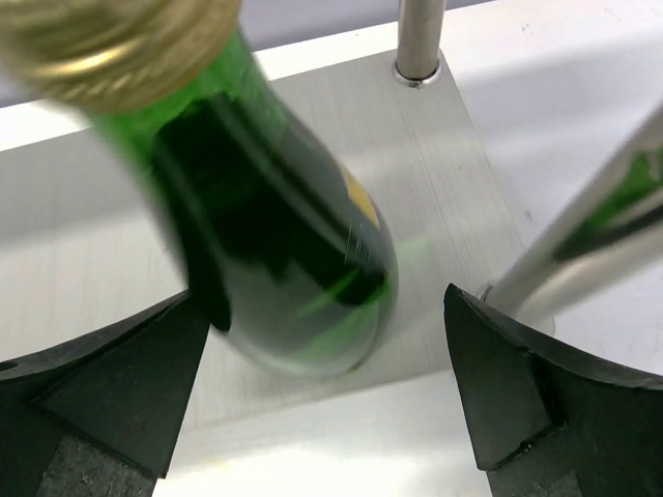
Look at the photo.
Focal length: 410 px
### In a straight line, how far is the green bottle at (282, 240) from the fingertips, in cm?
approx. 4.8 centimetres

